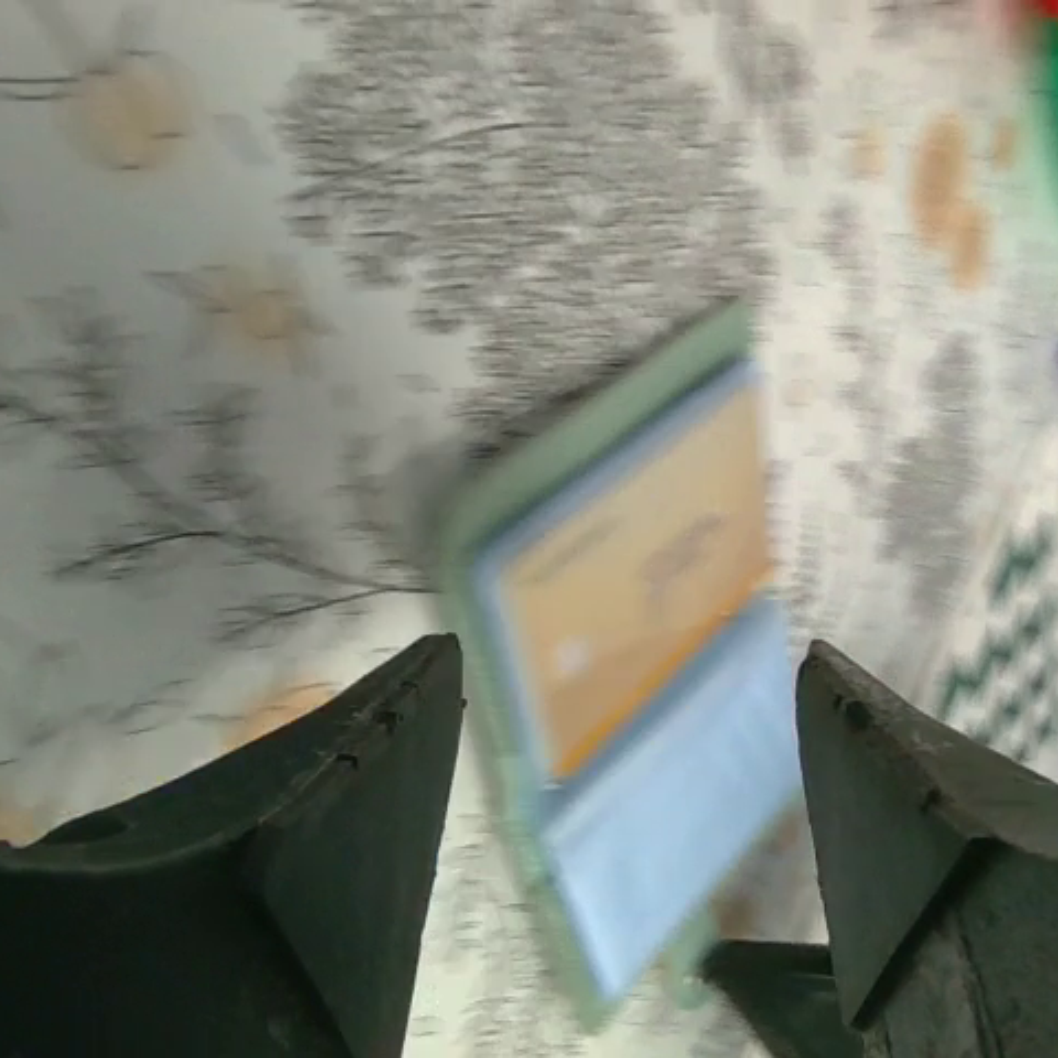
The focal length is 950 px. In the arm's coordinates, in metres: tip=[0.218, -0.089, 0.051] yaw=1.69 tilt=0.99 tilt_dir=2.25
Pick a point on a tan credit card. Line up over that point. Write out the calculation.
Tan credit card: pixel (629, 585)
Spot straight below the gripper: (444, 586)
Offset right in the image ≈ 0.047 m
Offset up in the image ≈ -0.017 m
Image right, in the arm's axes = (cos(yaw), sin(yaw)) = (cos(1.69), sin(1.69)) = (-0.119, 0.993)
Image up, in the arm's axes = (-sin(yaw), cos(yaw)) = (-0.993, -0.119)
Move = offset right × image right + offset up × image up = 0.047 × (-0.119, 0.993) + (-0.017) × (-0.993, -0.119) = (0.011, 0.049) m
New position = tip + move = (0.218, -0.089) + (0.011, 0.049) = (0.229, -0.040) m
Length of the move = √(0.011² + 0.049²) = 0.050 m
Lined up to begin with (within 0.02 m)? 0.050 ≥ 0.02, so no
